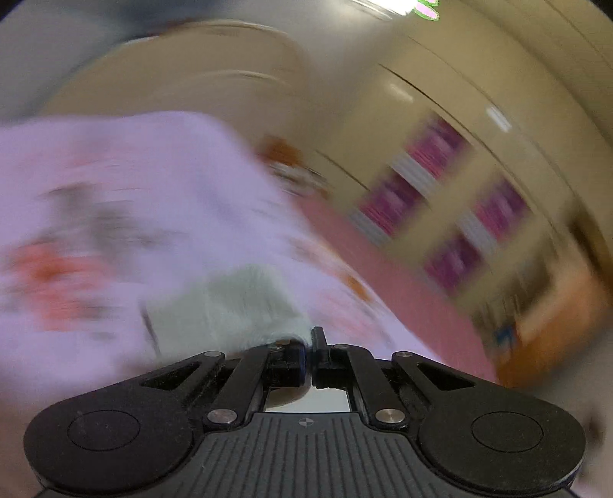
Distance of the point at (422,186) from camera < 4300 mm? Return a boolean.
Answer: true
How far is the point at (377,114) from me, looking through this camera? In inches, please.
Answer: Roughly 82.4 in from the viewpoint.
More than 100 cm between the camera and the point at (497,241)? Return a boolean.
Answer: true
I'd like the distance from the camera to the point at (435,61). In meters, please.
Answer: The point at (435,61) sits about 1.757 m away.
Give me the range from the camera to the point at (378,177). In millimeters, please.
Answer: About 2254 mm.
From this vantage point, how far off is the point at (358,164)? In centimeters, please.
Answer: Roughly 228.0 cm from the viewpoint.
